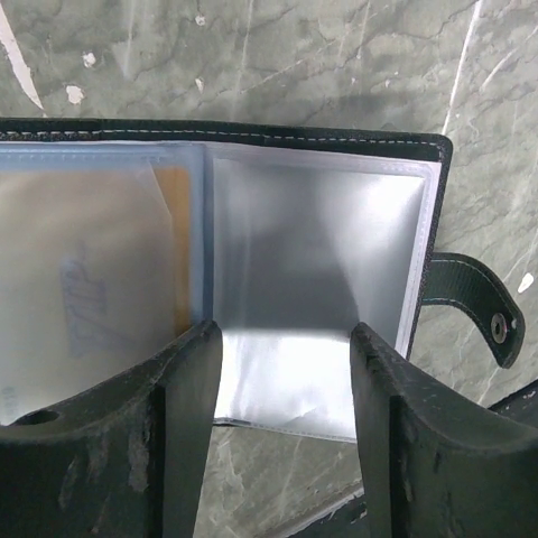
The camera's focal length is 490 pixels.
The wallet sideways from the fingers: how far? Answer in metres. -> left 0.055
